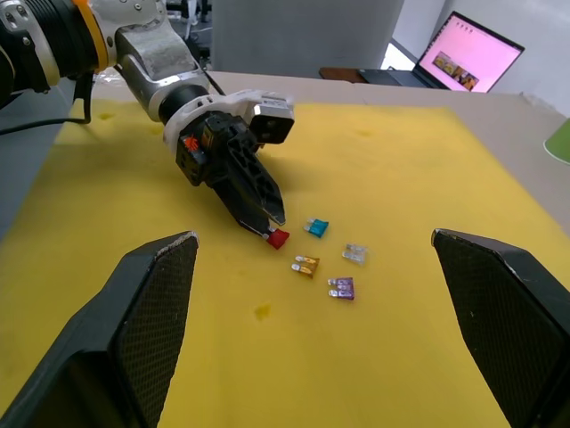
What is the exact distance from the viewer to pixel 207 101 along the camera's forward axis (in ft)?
0.900

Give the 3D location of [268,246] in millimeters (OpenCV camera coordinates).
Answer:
(-14, 26, 283)

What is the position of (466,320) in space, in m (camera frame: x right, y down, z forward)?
(0.044, 0.026, 0.086)

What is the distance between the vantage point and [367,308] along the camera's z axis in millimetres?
256

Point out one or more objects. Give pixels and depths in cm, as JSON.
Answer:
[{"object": "teal fuse", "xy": [315, 226], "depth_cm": 30.1}, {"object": "red fuse", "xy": [278, 238], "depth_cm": 28.5}]

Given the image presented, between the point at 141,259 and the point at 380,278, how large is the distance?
233 millimetres

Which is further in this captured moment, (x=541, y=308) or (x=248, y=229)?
(x=248, y=229)

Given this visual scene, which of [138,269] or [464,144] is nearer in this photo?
[138,269]

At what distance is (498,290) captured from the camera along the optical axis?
0.073 metres

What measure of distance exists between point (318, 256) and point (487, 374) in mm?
208

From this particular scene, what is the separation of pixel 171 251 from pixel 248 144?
0.196m

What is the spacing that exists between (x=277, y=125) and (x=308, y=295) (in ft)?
0.482

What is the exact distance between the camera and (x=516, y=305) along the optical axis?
2.65 inches

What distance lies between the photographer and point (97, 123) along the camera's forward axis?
1.195ft

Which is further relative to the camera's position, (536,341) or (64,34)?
(64,34)

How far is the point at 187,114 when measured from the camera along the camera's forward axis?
0.877ft

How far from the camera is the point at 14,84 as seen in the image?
252 millimetres

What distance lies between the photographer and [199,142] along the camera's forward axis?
0.266 meters
